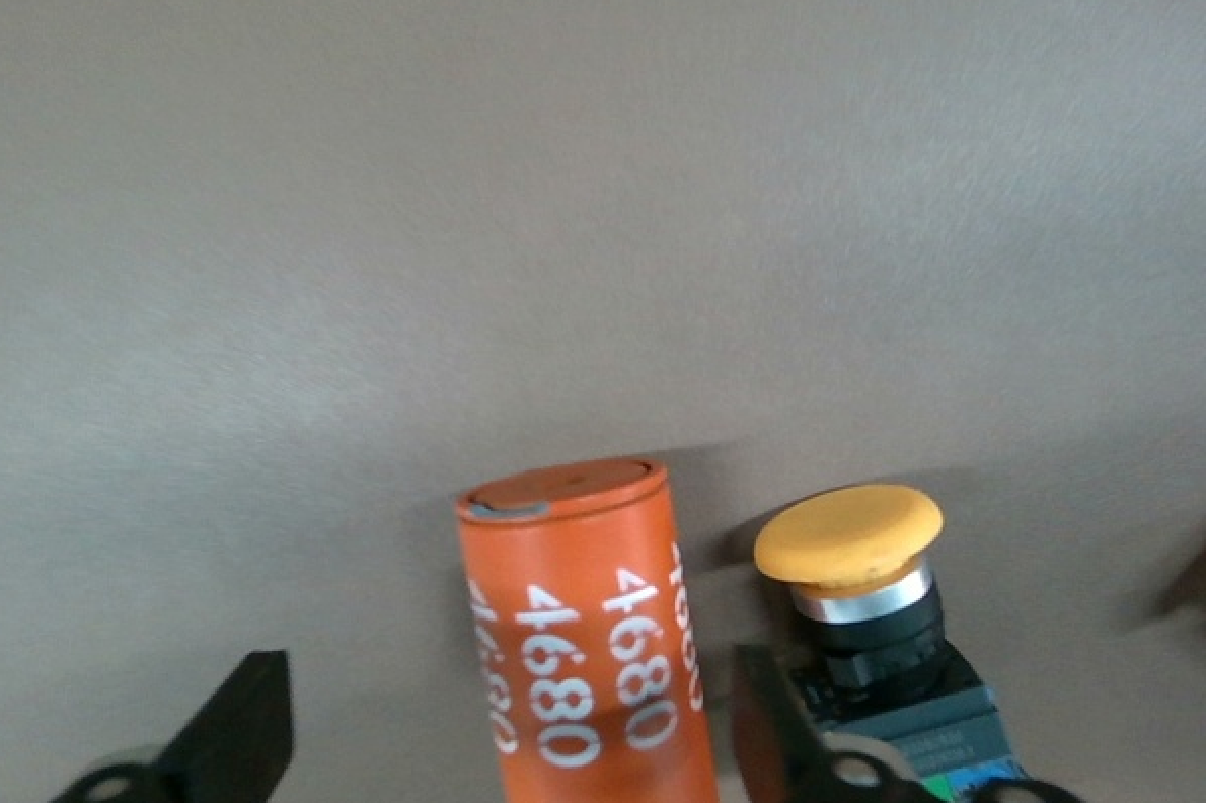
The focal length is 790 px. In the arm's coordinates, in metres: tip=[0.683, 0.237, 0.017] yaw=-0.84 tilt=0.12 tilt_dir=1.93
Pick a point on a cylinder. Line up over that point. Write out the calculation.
Cylinder: pixel (588, 668)
Spot straight below the gripper: (514, 668)
Offset right in the image ≈ 0.017 m
Offset up in the image ≈ 0.007 m
Image right, in the arm's axes = (cos(yaw), sin(yaw)) = (cos(-0.84), sin(-0.84)) = (0.667, -0.745)
Image up, in the arm's axes = (-sin(yaw), cos(yaw)) = (0.745, 0.667)
Move = offset right * image right + offset up * image up = 0.017 * (0.667, -0.745) + 0.007 * (0.745, 0.667) = (0.017, -0.008) m
New position = tip + move = (0.683, 0.237) + (0.017, -0.008) = (0.700, 0.229) m
Distance to move = sqrt(0.017^2 + (-0.008)^2) = 0.019 m
Already lined up (within 0.02 m)? 0.019 < 0.02, so yes
